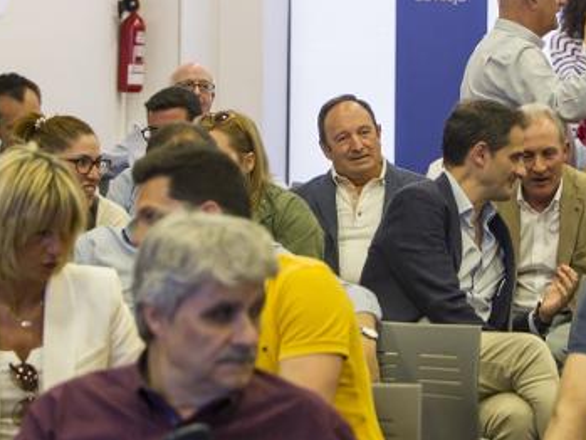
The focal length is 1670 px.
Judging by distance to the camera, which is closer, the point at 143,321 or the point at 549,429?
the point at 143,321

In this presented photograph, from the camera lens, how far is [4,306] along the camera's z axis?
3.45m

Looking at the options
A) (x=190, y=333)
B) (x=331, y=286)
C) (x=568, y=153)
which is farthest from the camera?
(x=568, y=153)

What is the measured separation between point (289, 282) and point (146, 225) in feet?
0.98

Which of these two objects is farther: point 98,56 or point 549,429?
point 98,56

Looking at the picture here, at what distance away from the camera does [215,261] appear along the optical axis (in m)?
2.49

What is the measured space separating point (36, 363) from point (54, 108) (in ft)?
18.8

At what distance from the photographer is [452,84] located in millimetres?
10011

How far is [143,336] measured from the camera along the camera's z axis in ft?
8.64

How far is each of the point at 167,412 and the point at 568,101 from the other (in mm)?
3966

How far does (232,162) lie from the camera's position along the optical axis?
10.8ft

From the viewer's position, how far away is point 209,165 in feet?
10.6

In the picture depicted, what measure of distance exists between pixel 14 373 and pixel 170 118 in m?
3.68

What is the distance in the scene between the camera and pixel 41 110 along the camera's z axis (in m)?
8.13

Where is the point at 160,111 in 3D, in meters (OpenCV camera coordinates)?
(-0.56, -0.46, 7.03)

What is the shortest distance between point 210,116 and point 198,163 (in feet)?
7.34

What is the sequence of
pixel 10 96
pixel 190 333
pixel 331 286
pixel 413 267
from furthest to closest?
pixel 10 96, pixel 413 267, pixel 331 286, pixel 190 333

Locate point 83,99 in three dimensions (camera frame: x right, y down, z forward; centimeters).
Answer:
(-119, -68, 943)

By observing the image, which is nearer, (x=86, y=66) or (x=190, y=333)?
(x=190, y=333)

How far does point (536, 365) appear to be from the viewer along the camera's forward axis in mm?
5090

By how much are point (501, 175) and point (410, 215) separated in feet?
1.19

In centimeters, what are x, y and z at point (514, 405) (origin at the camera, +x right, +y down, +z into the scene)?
(68, 57, 507)

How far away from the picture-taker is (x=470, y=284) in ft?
17.5
